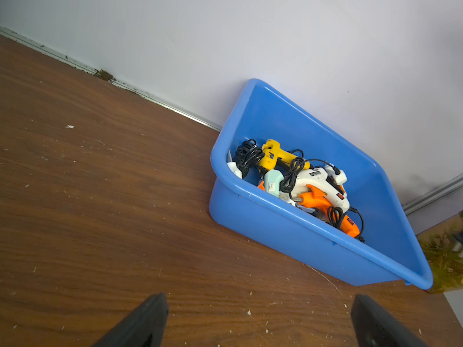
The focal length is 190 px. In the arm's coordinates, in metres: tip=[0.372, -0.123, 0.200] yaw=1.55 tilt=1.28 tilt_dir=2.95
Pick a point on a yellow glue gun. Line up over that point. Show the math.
Yellow glue gun: pixel (273, 152)
Spot straight below the gripper: (171, 345)
Gap right in the image: about 0.105 m
Gap up in the image: about 0.298 m
Image right, in the arm's axes = (cos(yaw), sin(yaw)) = (cos(1.55), sin(1.55)) = (0.021, 1.000)
Image up, in the arm's axes = (-sin(yaw), cos(yaw)) = (-1.000, 0.021)
Move = gap right * image right + gap up * image up = 0.105 * (0.021, 1.000) + 0.298 * (-1.000, 0.021) = (-0.296, 0.111) m
Target = tip + move = (0.372, -0.123) + (-0.296, 0.111) = (0.076, -0.012) m
Length of the move = sqrt((-0.296)^2 + 0.111^2) = 0.316 m
Lined up to begin with (within 0.02 m)? 0.316 >= 0.02, so no
